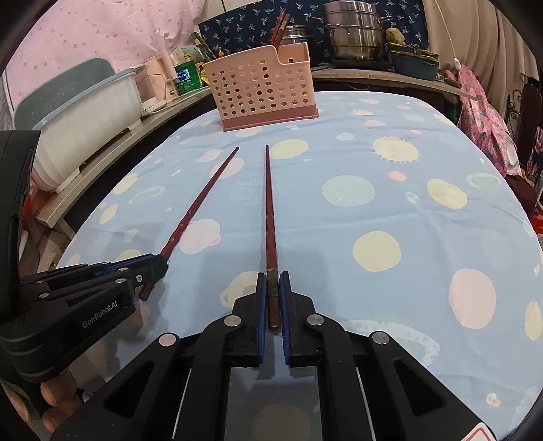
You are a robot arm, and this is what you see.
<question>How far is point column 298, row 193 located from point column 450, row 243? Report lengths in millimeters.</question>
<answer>The distance separating point column 298, row 193 and point column 450, row 243 is roughly 141 millimetres.</answer>
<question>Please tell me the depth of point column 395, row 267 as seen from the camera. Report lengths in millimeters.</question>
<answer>Measured from the camera, point column 395, row 267 is 120 millimetres away.</answer>
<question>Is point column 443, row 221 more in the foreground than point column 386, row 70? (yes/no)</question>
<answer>yes</answer>
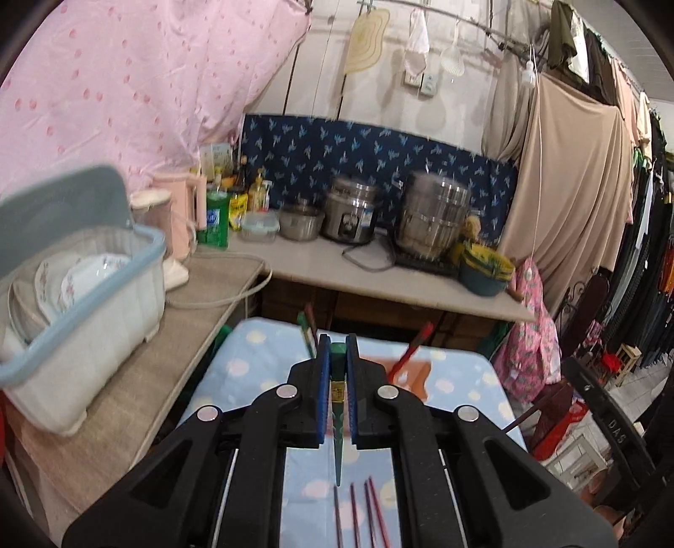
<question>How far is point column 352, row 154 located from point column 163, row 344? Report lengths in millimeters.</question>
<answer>The distance separating point column 352, row 154 and point column 163, row 344 is roughly 1103 millimetres.</answer>
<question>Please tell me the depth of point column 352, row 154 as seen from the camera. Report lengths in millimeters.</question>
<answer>Measured from the camera, point column 352, row 154 is 1149 millimetres away.</answer>
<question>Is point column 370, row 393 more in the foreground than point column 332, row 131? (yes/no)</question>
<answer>yes</answer>
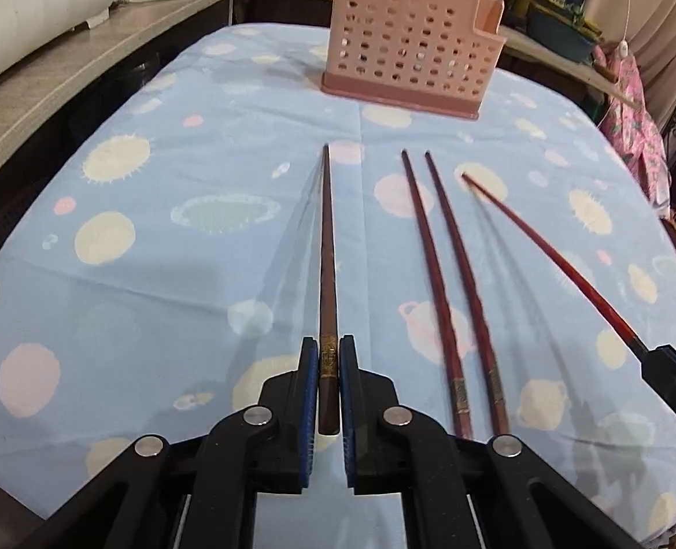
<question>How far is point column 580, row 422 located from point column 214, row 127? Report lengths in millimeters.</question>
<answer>The distance separating point column 580, row 422 and point column 214, row 127 is roughly 361 millimetres.</answer>
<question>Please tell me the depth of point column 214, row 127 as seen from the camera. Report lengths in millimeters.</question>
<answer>Measured from the camera, point column 214, row 127 is 282 millimetres away.</answer>
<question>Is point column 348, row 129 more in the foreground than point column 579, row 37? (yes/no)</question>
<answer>yes</answer>
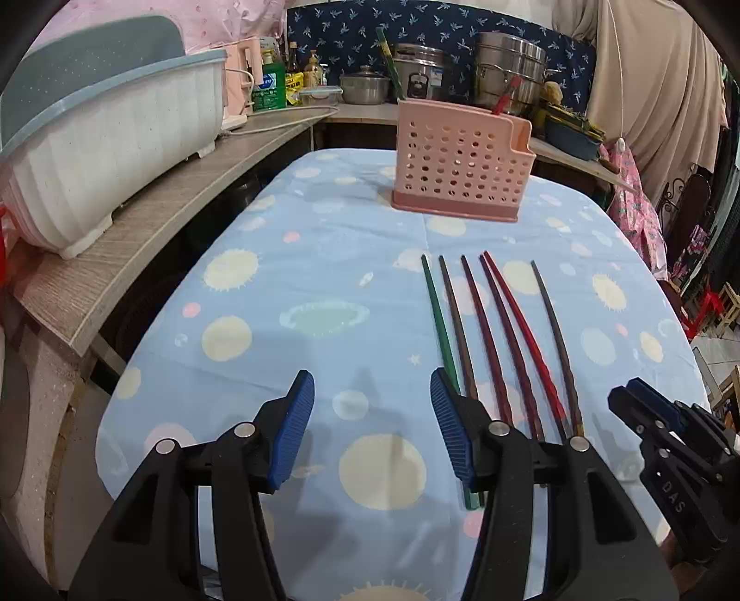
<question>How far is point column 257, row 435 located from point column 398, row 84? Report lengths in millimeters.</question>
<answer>The distance separating point column 257, row 435 and point column 398, row 84 is roughly 379 millimetres.</answer>
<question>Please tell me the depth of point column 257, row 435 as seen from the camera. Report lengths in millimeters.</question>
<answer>Measured from the camera, point column 257, row 435 is 71 millimetres away.</answer>
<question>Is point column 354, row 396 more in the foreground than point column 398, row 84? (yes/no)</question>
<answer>yes</answer>
